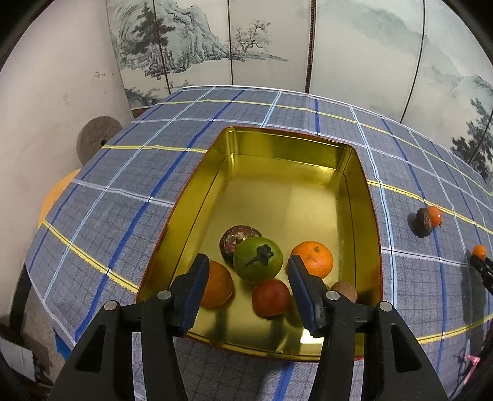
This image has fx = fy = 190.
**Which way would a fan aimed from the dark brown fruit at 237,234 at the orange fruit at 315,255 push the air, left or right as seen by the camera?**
right

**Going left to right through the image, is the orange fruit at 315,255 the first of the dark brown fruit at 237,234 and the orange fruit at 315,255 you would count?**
no

